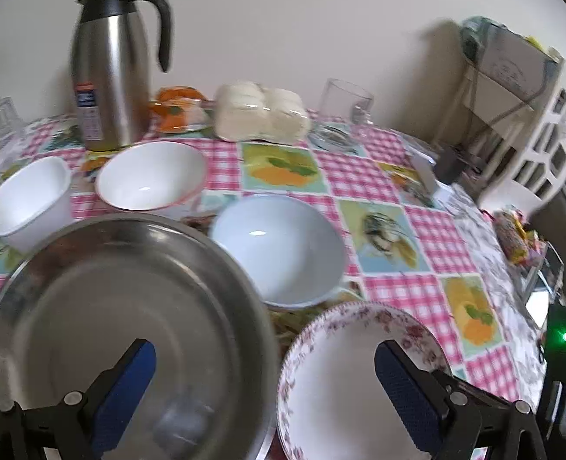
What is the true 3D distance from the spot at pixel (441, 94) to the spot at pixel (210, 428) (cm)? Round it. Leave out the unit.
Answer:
84
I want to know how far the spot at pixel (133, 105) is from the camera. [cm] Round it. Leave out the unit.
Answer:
32
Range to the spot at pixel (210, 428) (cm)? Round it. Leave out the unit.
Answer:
13
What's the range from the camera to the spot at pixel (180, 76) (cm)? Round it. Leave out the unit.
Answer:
46
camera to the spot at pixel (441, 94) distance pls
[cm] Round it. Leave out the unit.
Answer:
58
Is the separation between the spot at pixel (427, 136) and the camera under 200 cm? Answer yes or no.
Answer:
Yes
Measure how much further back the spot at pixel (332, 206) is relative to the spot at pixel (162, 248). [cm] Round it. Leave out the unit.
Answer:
16
